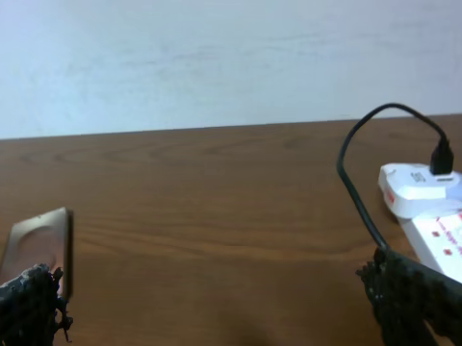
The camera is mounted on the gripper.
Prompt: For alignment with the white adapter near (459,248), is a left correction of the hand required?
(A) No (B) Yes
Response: (A) No

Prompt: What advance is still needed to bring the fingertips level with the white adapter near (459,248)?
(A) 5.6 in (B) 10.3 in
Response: (A) 5.6 in

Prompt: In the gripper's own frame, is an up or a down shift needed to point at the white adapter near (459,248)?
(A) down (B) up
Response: (A) down

